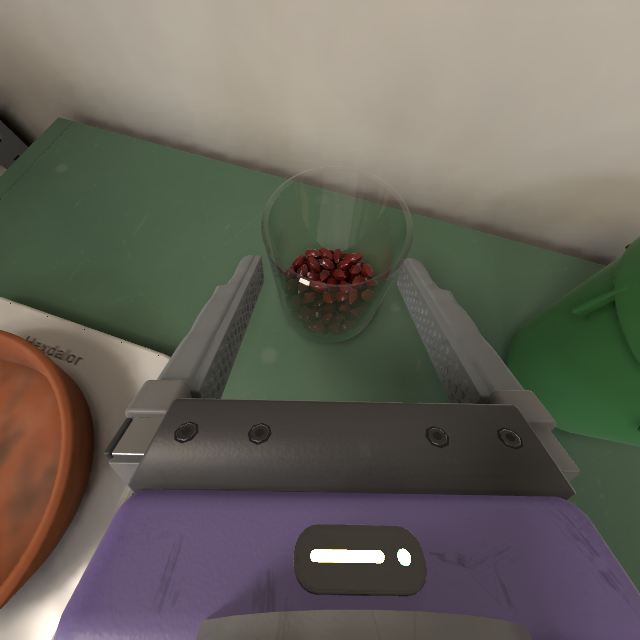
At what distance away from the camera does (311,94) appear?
0.187 m

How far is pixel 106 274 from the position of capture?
0.686ft

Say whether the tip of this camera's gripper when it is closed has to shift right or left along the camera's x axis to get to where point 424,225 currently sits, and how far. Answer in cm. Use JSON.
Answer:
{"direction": "right", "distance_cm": 8.1}

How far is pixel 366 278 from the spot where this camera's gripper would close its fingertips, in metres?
0.038

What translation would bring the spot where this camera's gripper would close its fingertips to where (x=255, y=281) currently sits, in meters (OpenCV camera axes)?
(-0.040, 0.010, -0.023)

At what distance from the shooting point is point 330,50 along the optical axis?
162 mm

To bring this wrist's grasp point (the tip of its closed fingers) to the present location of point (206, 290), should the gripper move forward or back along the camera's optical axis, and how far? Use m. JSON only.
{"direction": "forward", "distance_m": 0.041}

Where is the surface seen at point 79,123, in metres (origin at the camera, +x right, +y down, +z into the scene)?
(-0.232, -0.189, 0.265)

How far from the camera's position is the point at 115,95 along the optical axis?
238 millimetres

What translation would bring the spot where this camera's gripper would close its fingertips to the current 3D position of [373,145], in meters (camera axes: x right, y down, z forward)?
(0.033, -0.100, 0.040)

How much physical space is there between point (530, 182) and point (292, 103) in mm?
177

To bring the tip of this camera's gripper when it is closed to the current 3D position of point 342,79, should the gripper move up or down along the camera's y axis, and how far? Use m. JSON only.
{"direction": "up", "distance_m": 0.121}

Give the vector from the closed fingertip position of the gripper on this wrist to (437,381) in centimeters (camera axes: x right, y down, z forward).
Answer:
(7.3, 7.2, 2.0)

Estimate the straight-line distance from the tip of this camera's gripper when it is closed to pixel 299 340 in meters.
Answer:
0.057

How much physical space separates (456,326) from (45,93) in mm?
413

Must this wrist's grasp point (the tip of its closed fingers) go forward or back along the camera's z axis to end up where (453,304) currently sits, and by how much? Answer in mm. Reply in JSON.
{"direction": "back", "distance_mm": 46}

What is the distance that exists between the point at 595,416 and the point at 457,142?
0.179 meters

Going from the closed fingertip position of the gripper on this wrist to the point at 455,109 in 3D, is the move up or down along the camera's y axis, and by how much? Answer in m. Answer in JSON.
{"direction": "up", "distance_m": 0.099}

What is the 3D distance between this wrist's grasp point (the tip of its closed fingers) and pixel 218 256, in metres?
0.102

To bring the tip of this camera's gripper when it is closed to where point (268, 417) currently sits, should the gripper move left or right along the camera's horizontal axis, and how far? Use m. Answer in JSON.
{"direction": "left", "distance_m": 0.018}
